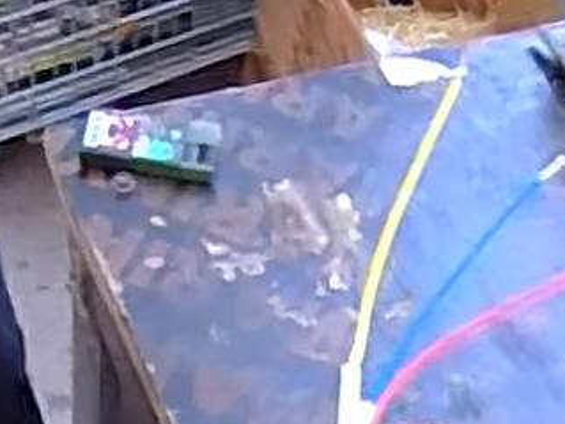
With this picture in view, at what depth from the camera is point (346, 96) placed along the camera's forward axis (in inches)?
25.41

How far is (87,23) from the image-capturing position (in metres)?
1.233

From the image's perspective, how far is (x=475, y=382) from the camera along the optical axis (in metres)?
0.537

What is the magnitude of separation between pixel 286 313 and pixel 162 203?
85 mm

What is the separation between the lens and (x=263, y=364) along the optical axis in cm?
52.1

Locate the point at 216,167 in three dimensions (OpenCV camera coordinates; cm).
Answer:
(-3.3, -2.2, 59.4)

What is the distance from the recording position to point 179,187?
589 mm

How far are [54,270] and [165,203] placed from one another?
28.01 inches

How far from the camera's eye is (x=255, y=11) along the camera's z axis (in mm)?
1330

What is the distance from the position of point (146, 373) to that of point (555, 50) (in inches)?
12.83

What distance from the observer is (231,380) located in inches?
20.20

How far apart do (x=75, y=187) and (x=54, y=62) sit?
2.242 ft

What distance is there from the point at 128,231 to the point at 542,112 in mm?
242

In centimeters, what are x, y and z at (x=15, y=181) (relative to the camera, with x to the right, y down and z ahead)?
(-30.5, -3.4, 134.1)

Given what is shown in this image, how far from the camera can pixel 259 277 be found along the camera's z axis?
559 mm

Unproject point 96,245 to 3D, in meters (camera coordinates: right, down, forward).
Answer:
(-0.088, 0.016, 0.561)

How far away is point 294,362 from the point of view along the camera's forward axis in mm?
525
